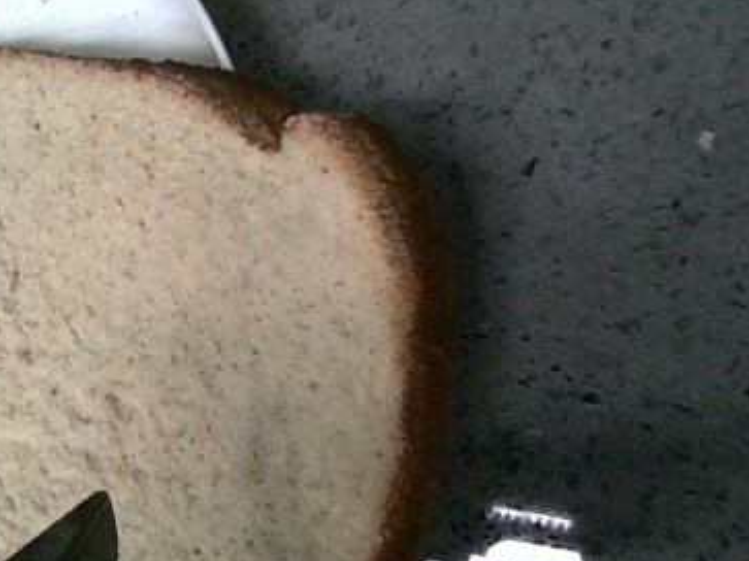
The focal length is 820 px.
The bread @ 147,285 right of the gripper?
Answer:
No.
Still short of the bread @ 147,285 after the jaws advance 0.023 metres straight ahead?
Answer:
Yes.
